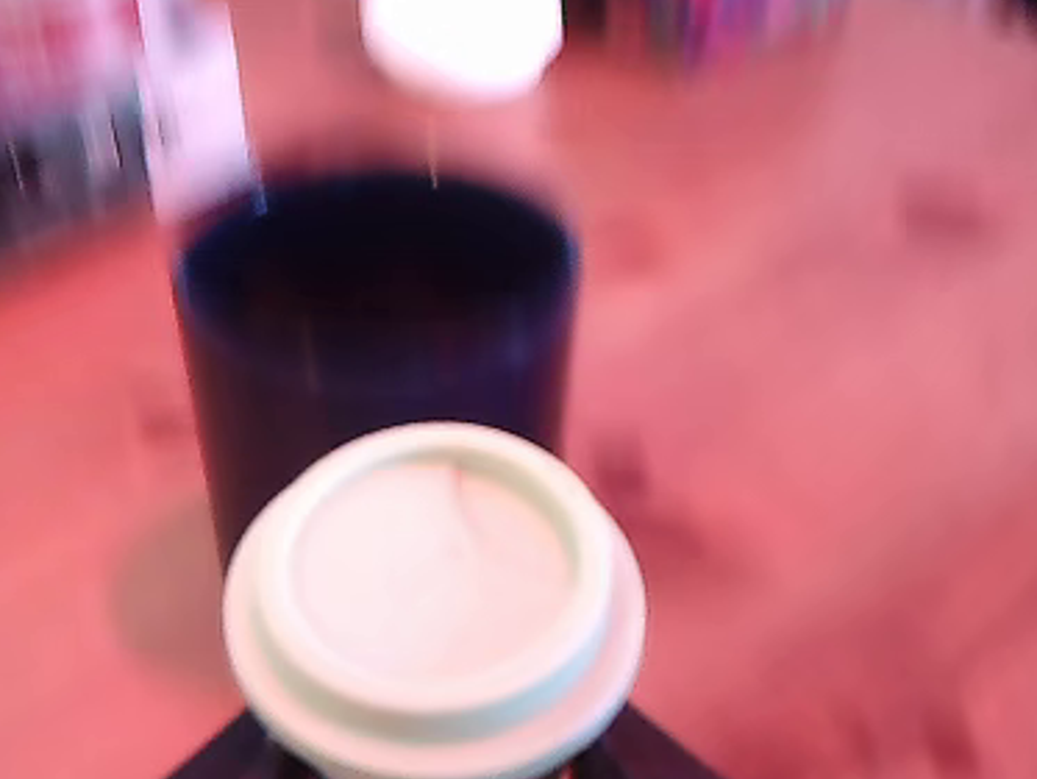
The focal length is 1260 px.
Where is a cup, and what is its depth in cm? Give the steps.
Pixel: (437, 593)
Edge pixels: (296, 750), (619, 533)
Span in the image = √((619 − 296)² + (750 − 533)²) = 389 px
Real span ≈ 3.2 cm
Distance from the camera = focal length × real span / span in the image = 1260 × 3.2 / 389 = 10.4 cm
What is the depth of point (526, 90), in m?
0.513
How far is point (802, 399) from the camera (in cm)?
36.0
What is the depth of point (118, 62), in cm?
40.4
